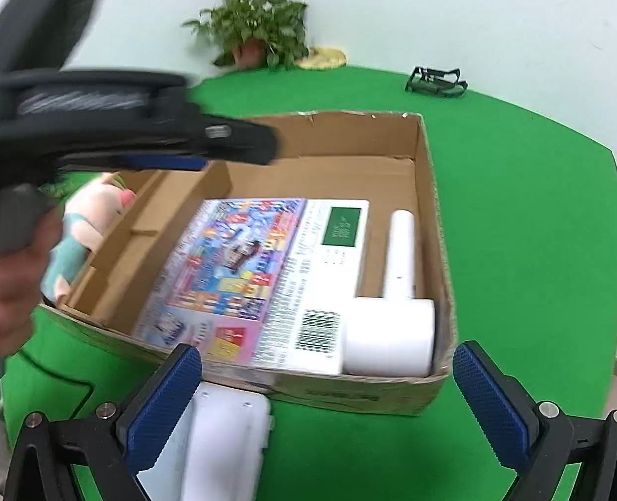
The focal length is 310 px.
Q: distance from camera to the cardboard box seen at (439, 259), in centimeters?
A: About 22.3 cm.
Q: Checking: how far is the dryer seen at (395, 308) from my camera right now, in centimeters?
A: About 21.3 cm.
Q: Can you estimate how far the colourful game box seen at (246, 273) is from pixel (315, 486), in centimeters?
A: About 20.5 cm.
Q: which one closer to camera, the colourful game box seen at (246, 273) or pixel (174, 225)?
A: The colourful game box seen at (246, 273).
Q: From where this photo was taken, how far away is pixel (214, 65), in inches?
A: About 48.2 in.
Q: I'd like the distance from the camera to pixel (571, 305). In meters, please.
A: About 0.248 m.
